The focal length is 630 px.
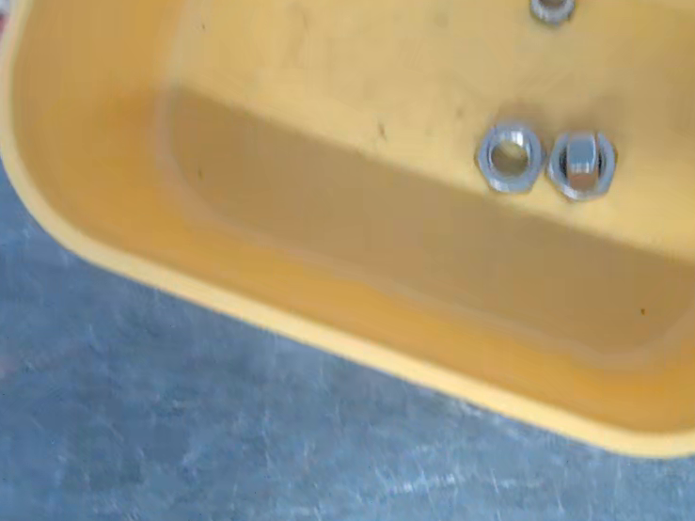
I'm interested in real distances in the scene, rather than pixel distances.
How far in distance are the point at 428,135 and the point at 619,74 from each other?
76 millimetres

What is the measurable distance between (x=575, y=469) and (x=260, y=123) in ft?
0.559

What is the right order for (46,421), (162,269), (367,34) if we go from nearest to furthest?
1. (162,269)
2. (367,34)
3. (46,421)

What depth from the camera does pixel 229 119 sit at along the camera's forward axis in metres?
0.257

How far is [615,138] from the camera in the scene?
0.222m

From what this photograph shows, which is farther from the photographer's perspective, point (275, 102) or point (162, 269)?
point (275, 102)

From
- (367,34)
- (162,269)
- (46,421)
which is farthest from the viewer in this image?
(46,421)

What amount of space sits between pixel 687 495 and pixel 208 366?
0.186m

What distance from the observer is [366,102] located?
0.244m

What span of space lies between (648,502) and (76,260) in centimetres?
23.3

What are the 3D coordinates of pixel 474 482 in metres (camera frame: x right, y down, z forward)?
(0.049, 0.078, 0.233)

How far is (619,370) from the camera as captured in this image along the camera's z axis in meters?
0.218

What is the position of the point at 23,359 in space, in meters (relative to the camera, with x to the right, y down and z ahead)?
(-0.118, 0.035, 0.272)

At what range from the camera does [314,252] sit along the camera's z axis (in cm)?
24.7

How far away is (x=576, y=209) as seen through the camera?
8.84 inches

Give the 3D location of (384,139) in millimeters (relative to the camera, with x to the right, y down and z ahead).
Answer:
(16, -43, 242)

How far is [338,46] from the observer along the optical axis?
248mm

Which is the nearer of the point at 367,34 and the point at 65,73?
the point at 65,73

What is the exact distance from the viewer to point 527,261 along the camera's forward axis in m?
0.228

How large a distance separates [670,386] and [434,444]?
0.290 feet

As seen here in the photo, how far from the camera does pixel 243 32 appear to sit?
25.7 cm

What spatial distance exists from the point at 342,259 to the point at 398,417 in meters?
0.059

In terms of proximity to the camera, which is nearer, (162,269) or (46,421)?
(162,269)
